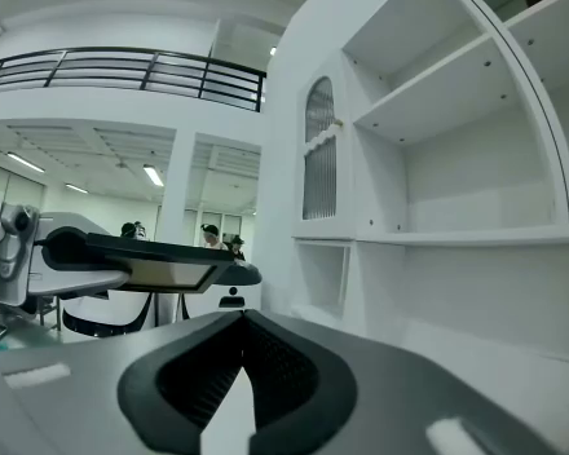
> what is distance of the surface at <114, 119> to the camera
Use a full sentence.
In this image, the depth of the surface at <114, 119> is roughly 1.62 m.
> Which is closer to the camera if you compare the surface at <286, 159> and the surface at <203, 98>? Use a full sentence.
Between the surface at <286, 159> and the surface at <203, 98>, the lens is nearest to the surface at <286, 159>.
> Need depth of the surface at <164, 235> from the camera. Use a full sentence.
From the viewpoint of this photo, the surface at <164, 235> is 1.89 m away.
